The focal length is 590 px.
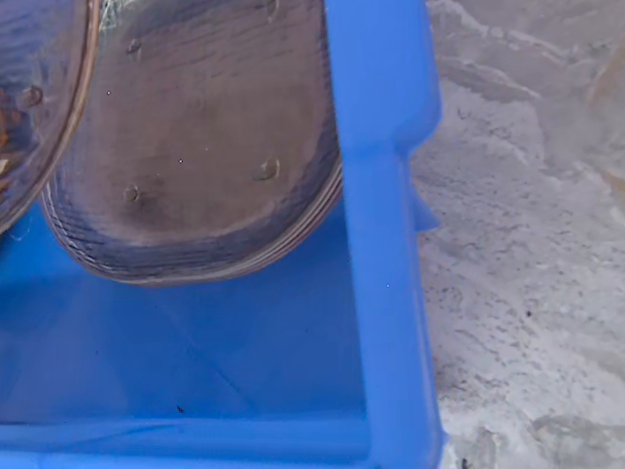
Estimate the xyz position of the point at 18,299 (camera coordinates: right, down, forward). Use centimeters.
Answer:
(-15.7, 3.2, 29.2)

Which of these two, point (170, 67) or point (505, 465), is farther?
point (170, 67)

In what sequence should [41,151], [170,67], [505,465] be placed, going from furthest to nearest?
[170,67], [505,465], [41,151]

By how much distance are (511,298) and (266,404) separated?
0.297ft

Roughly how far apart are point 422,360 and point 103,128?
19.2 centimetres

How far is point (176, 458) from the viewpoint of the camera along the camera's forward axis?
0.15m

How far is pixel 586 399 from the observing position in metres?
0.21

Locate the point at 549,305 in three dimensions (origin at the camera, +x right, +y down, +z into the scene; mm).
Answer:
(69, 23, 221)

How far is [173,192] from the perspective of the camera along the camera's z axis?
25.3 cm

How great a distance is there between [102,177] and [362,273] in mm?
164

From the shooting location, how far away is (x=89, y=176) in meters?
0.26

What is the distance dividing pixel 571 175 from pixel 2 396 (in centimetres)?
26.6

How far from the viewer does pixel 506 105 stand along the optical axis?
0.24m

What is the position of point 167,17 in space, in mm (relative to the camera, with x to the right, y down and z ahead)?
(-65, -89, 265)

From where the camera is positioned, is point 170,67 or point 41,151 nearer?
point 41,151

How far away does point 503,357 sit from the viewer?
222 millimetres

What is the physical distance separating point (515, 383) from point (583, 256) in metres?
0.04

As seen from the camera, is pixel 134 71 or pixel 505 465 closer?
pixel 505 465

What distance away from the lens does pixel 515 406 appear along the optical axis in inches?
8.60

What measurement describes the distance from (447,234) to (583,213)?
3.8 cm

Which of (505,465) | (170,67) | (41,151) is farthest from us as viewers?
(170,67)

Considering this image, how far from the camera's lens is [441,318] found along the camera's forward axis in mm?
230

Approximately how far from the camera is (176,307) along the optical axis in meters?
0.26
